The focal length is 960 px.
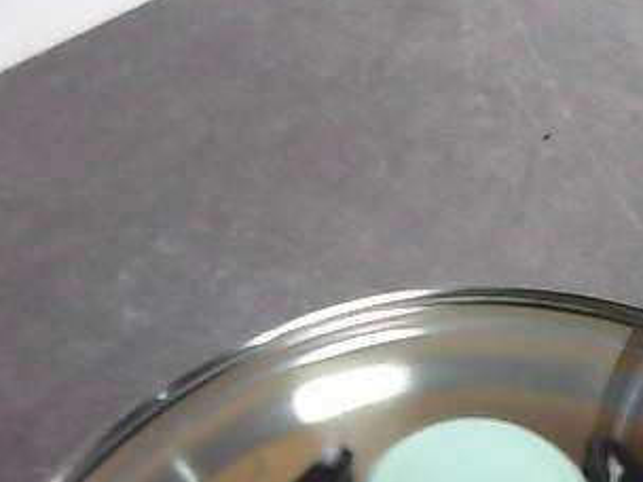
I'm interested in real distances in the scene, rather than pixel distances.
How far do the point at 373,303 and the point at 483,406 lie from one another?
3.1cm

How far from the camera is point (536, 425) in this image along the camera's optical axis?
0.185 m

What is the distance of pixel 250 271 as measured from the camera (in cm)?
42.8

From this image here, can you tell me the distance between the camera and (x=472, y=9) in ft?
1.926

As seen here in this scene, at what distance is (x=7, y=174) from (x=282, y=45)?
16.9 cm

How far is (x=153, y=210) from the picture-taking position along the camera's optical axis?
469 mm

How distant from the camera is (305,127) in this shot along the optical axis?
509 mm

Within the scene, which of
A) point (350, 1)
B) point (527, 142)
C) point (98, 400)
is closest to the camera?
point (98, 400)

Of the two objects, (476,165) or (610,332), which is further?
(476,165)

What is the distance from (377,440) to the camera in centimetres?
18.8

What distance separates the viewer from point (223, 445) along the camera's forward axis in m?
0.184

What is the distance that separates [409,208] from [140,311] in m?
0.127

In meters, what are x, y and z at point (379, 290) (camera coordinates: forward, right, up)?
(0.409, 0.025, -0.021)

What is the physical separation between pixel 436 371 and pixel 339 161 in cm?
29.7

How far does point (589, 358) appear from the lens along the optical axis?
18.6 cm

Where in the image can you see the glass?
[417, 375]

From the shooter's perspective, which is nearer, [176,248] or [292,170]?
[176,248]

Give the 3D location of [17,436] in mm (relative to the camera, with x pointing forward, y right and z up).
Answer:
(375, -109, -72)
